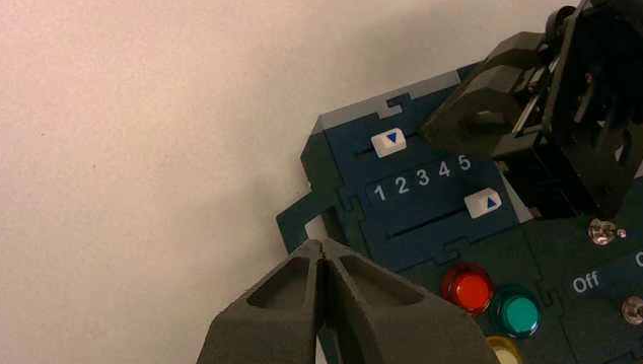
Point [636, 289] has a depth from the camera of 29.6 centimeters.
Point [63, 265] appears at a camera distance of 32.9 centimeters.
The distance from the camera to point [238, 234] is 35.0 centimeters.
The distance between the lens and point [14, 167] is 33.3 centimeters.
